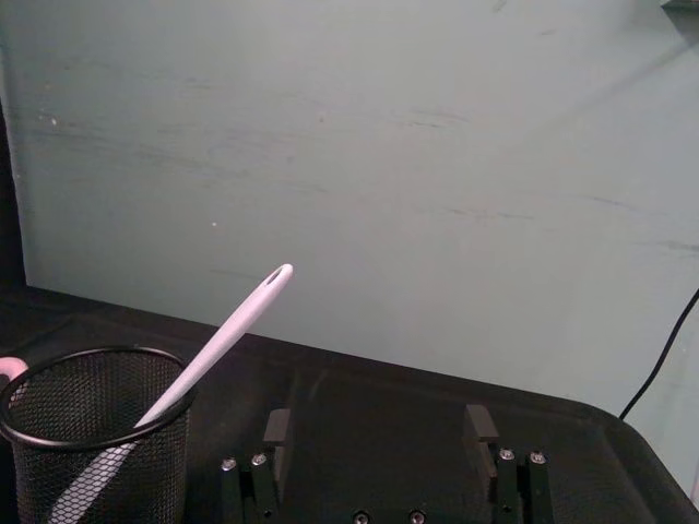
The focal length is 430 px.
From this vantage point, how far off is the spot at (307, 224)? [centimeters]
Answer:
It's 78.9 cm away.
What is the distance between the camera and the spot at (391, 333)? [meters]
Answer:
The camera is 0.831 m from the spot at (391, 333).
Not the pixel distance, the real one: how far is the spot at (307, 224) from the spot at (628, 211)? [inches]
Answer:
Around 21.5 in, point to point.
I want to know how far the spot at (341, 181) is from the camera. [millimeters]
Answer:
I'd say 757 mm.
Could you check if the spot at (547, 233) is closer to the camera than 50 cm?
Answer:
nope
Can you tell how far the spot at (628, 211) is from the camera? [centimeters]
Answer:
Estimated at 70.8 cm.
